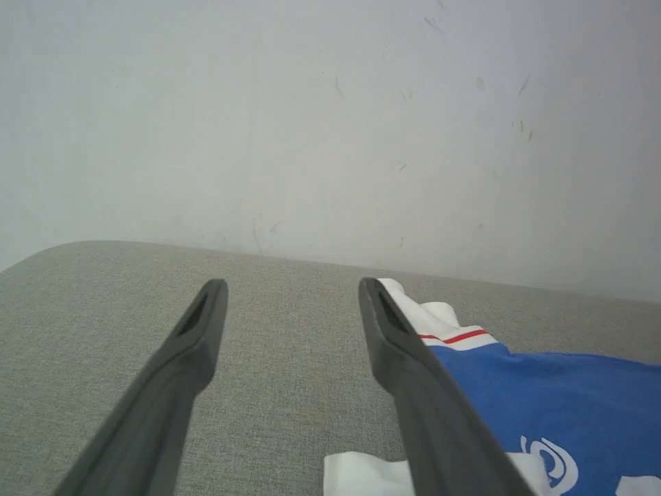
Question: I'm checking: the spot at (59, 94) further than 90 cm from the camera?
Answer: no

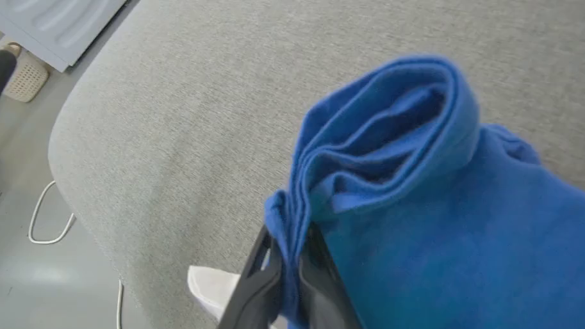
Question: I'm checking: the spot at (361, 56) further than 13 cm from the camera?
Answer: yes

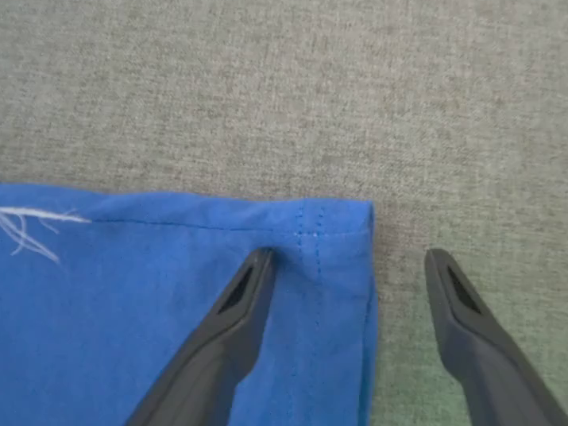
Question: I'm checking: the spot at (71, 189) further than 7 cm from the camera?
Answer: yes

